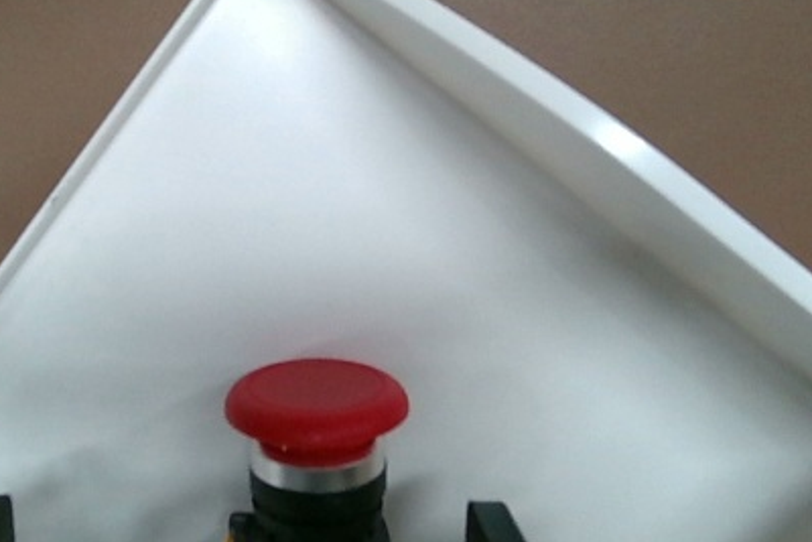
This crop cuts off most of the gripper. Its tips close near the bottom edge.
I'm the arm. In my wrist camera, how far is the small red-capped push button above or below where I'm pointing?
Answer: up: 2.3 cm
